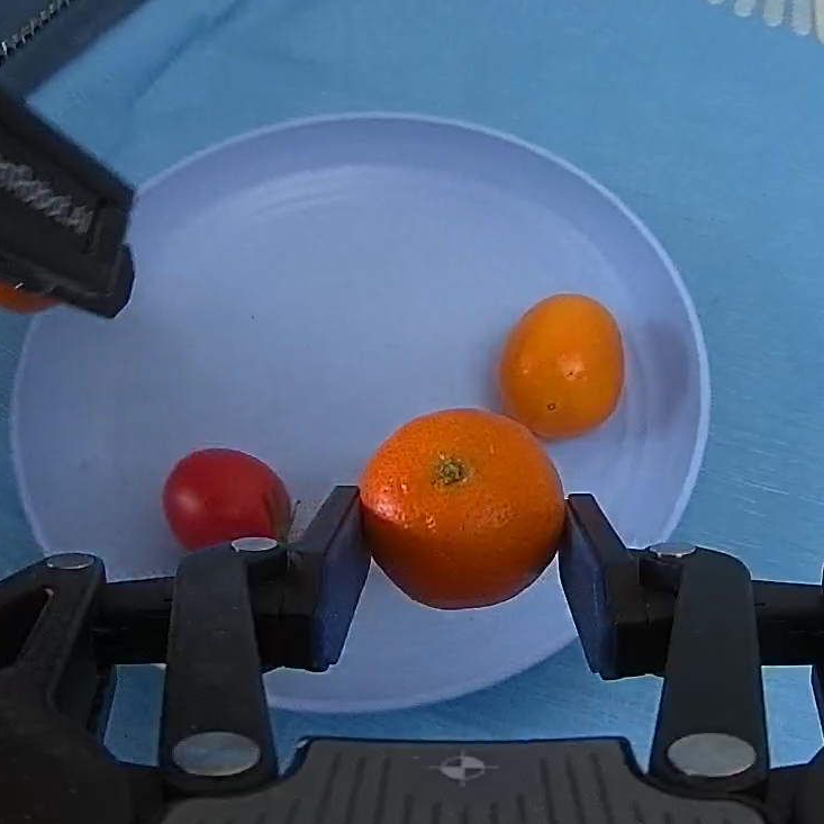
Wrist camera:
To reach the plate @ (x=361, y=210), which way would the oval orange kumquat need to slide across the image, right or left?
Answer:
left
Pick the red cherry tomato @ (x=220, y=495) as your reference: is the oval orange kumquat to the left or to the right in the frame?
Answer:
right
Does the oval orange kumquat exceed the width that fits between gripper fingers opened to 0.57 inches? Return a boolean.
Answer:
true
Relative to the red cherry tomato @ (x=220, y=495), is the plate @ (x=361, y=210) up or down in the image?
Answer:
up
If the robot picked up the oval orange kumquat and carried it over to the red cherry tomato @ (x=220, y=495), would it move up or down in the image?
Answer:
down
